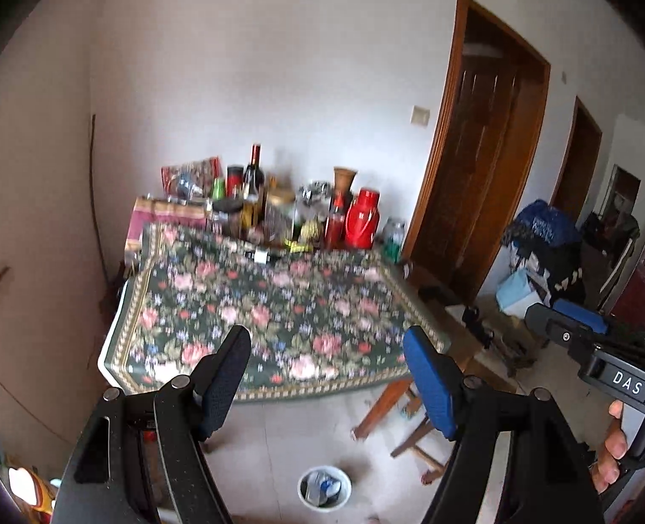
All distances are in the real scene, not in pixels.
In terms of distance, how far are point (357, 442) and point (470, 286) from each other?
1.417 meters

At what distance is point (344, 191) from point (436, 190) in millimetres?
1389

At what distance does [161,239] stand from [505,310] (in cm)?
168.2

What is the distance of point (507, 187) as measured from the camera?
1.331 metres

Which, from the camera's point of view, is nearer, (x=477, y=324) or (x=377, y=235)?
(x=377, y=235)

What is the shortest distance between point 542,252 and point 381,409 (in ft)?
4.343

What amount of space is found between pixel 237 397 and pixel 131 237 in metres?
0.494

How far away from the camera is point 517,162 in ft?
3.980

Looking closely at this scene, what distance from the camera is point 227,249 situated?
0.663m

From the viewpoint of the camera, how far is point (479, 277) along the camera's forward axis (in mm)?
1653

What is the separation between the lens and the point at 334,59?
737 millimetres

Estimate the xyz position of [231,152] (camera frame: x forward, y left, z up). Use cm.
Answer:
(84.7, 33.1, 39.8)

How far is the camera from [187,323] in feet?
1.506

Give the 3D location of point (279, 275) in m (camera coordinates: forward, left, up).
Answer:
(0.643, 0.108, -0.034)

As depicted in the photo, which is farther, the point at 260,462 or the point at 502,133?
the point at 502,133

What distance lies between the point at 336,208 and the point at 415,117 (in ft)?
1.890

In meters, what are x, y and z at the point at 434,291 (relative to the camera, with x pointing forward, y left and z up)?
(1.873, -0.861, -0.230)

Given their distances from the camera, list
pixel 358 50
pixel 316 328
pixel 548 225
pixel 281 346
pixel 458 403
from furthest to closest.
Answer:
1. pixel 548 225
2. pixel 358 50
3. pixel 316 328
4. pixel 281 346
5. pixel 458 403

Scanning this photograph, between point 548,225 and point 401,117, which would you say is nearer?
point 401,117

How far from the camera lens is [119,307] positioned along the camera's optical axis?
43.5 centimetres

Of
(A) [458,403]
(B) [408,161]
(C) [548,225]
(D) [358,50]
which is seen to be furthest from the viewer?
(C) [548,225]

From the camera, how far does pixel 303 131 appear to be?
34.47 inches

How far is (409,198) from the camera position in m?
1.147
